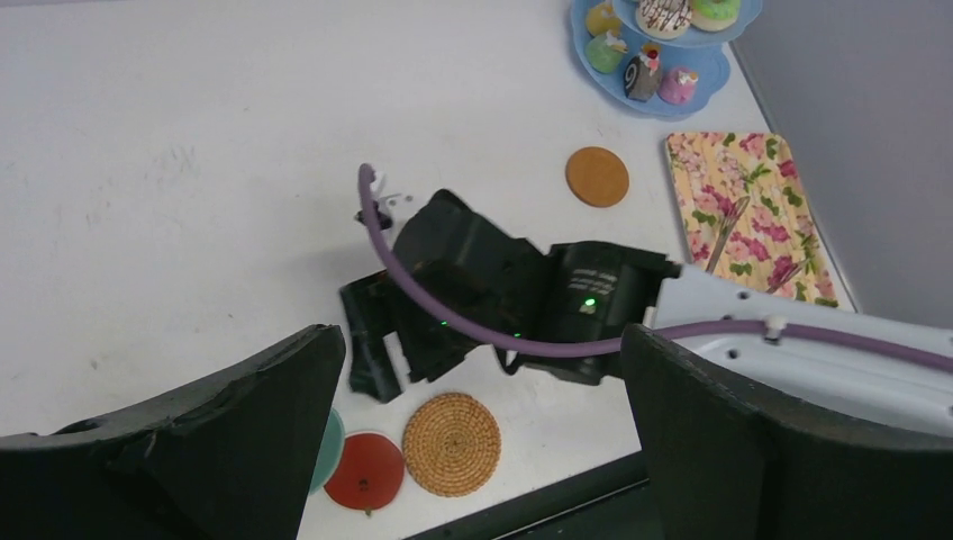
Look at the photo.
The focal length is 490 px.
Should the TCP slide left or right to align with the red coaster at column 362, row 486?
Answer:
left
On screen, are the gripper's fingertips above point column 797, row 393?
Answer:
Yep.
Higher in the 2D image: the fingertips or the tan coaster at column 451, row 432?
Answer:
The fingertips.
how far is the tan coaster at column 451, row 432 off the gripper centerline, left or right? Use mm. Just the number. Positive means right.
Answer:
-33
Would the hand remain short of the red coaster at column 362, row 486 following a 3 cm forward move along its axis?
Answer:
Yep.
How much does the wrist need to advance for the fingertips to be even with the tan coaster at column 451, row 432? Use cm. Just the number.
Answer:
12.8
